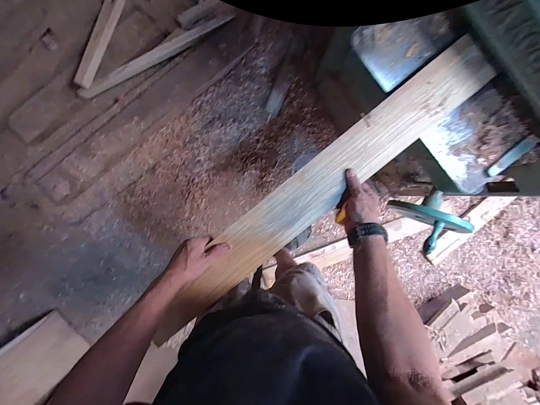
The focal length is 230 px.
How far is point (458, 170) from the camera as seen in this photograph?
0.53 meters

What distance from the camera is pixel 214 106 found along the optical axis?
1158mm

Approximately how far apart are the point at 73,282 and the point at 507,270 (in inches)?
92.02

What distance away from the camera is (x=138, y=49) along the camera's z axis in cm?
108.2

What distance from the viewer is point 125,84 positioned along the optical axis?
110.0 cm

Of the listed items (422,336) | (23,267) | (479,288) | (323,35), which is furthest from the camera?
(479,288)

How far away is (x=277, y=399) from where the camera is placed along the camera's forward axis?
0.21m

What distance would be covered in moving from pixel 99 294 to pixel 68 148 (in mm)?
749

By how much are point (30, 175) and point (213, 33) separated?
1.10 meters

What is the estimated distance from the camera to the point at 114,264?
1.21m

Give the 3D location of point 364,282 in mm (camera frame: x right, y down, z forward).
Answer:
(165, 140, 400)

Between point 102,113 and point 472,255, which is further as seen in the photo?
point 472,255

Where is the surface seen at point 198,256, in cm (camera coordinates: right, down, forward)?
(-15.0, 11.4, 48.3)

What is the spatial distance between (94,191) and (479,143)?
1466 mm

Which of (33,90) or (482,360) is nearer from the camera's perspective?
(33,90)

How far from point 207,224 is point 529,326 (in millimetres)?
1892

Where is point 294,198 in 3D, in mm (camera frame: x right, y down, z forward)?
(56, -10, 511)

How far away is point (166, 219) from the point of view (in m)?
1.24

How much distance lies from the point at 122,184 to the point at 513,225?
6.879 ft

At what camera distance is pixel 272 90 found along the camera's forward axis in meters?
1.17

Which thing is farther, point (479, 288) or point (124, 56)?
point (479, 288)

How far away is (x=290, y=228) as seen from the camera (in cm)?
51.5

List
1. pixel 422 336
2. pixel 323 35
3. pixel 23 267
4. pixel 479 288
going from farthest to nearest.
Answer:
pixel 479 288, pixel 23 267, pixel 323 35, pixel 422 336
